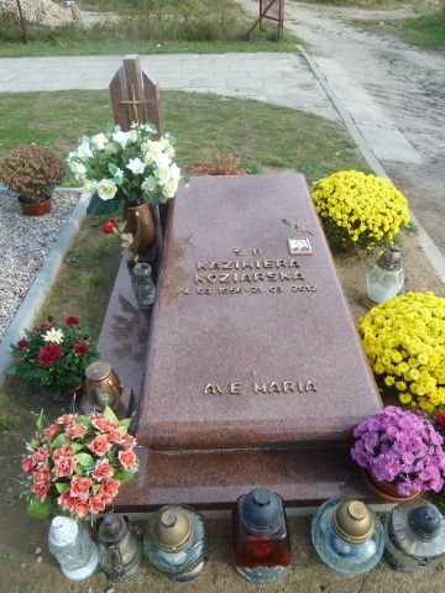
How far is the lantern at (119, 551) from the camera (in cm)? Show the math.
Edges: (113, 512), (121, 582)
Real size: about 18.0 cm
Size in the image = sqrt((121 - 113)^2 + (582 - 512)^2) = 70 px
Focal length: about 430 px
Distance from the camera = focal length * real size / size in the image = 430 * 18.0 / 70 = 110.6 cm
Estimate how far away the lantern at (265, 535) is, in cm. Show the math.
Edges: (257, 487), (265, 583)
Real size: about 24.0 cm
Size in the image = sqrt((265 - 257)^2 + (583 - 487)^2) = 96 px
Distance from the camera = focal length * real size / size in the image = 430 * 24.0 / 96 = 107.5 cm
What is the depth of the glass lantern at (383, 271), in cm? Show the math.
Edges: (385, 248), (385, 301)
Real size: about 23.3 cm
Size in the image = 301 - 248 = 53 px
Distance from the camera = focal length * real size / size in the image = 430 * 23.3 / 53 = 189.0 cm
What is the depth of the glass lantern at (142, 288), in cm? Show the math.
Edges: (139, 262), (148, 309)
Real size: about 20.0 cm
Size in the image = sqrt((148 - 139)^2 + (309 - 262)^2) = 48 px
Distance from the camera = focal length * real size / size in the image = 430 * 20.0 / 48 = 179.2 cm
